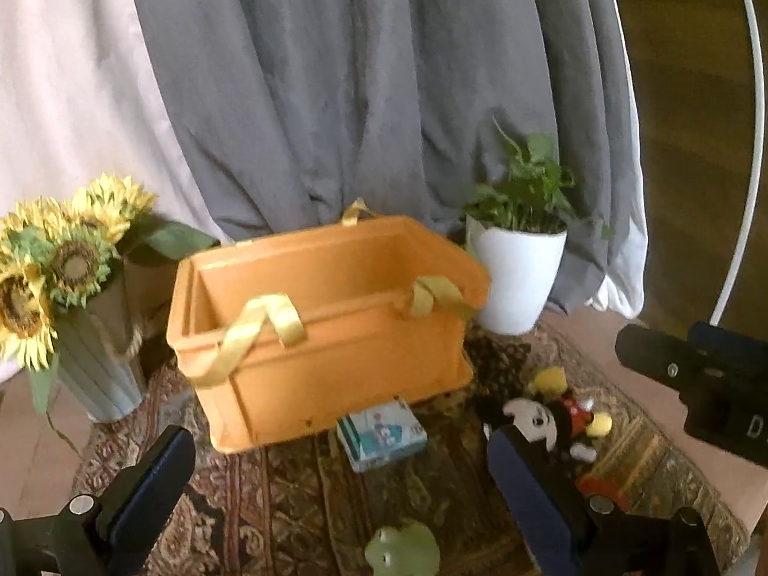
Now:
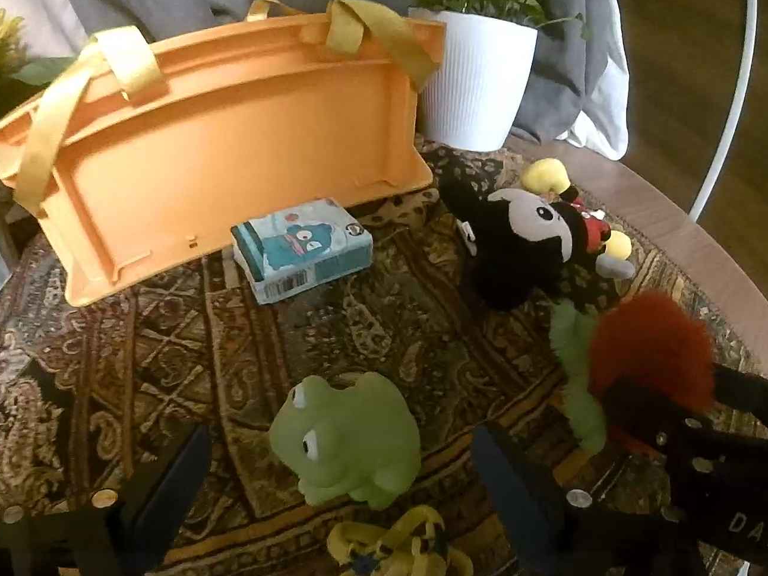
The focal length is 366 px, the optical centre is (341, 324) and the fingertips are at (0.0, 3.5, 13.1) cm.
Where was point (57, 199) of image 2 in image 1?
[222, 388]
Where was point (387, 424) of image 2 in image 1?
[424, 549]
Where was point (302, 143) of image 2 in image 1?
[387, 364]
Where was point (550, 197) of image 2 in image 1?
[550, 398]
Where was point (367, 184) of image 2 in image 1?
[427, 384]
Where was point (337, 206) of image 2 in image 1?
[406, 408]
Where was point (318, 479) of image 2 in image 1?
[386, 575]
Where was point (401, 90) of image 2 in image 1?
[455, 327]
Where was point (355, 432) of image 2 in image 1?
[407, 553]
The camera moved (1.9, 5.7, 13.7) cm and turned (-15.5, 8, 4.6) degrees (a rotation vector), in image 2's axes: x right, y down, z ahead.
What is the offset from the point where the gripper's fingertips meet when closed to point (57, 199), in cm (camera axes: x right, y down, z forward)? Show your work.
Match in image 1: (222, 388)
Lens distortion: too large to triangulate
Depth ≈ 15.0 cm
Right of the camera ≈ -15.9 cm
Down from the camera ≈ -7.0 cm
From the fingertips = (right, down, depth) − fingertips = (-15.9, -7.0, 15.0) − (0.0, 3.5, 13.1) = (-15.9, -10.5, 1.9) cm
Between the fingers? no
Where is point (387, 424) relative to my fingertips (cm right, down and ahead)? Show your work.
Match in image 1: (424, 549)
Lens distortion: too large to triangulate
Depth ≈ 13.3 cm
Right of the camera = (x − centre x) × depth ÷ focal length = (387 − 341) × 13.3 ÷ 366 = 1.7 cm
Down from the camera = (y − centre y) × depth ÷ focal length = (424 − 324) × 13.3 ÷ 366 = 3.6 cm
From the fingertips = (right, down, depth) − fingertips = (1.7, 3.6, 13.3) − (0.0, 3.5, 13.1) = (1.7, 0.1, 0.2) cm
Between the fingers? yes
